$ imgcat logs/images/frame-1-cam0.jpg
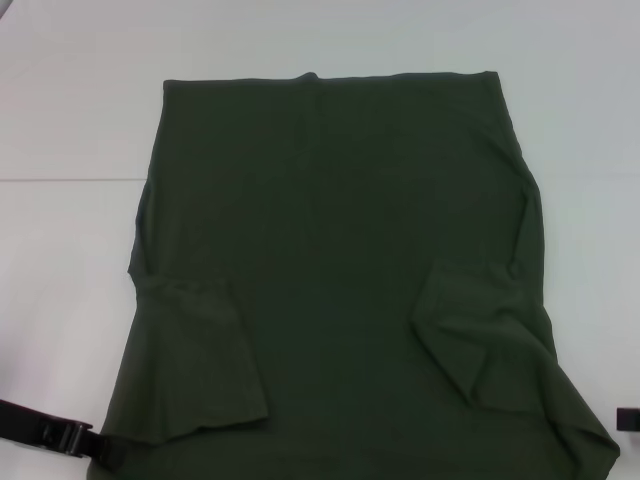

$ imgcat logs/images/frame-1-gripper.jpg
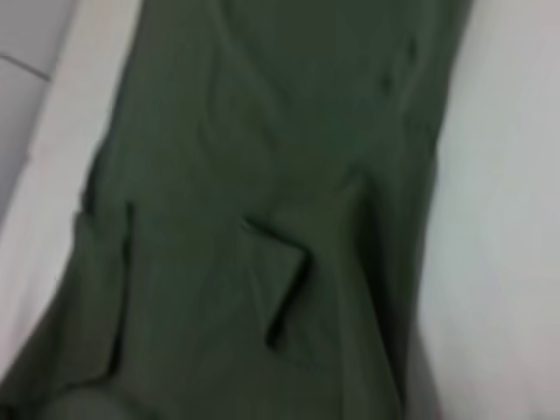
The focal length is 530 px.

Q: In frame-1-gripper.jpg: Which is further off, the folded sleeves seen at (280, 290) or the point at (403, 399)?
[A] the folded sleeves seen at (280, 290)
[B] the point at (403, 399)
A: A
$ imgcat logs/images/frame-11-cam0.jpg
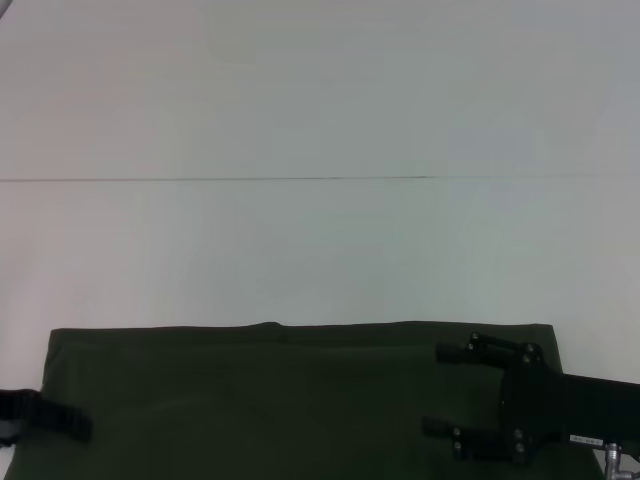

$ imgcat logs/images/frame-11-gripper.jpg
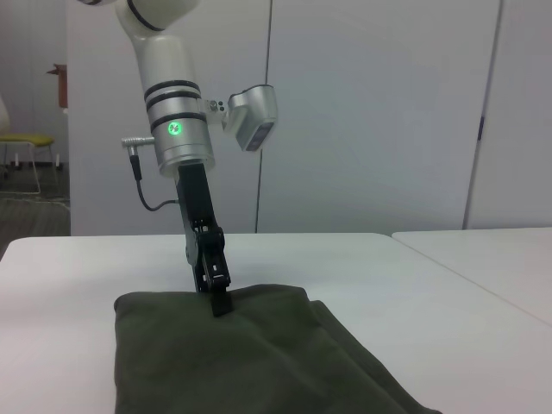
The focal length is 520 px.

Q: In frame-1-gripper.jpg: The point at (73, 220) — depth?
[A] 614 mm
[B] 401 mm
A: A
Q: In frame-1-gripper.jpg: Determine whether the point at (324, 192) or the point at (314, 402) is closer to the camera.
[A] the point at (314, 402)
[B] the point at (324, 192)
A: A
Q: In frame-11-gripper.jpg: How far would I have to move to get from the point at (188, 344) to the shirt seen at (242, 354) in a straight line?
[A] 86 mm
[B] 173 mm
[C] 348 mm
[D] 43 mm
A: D
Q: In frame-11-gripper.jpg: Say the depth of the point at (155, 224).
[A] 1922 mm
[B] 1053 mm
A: B
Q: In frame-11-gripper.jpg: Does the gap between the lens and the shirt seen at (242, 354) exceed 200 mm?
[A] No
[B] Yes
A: B
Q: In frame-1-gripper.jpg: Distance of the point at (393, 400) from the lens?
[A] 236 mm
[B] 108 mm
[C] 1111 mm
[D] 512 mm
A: A
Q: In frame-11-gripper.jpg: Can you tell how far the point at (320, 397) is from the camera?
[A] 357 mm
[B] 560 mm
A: A
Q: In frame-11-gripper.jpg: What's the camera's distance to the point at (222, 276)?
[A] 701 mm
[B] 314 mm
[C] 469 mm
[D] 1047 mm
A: C
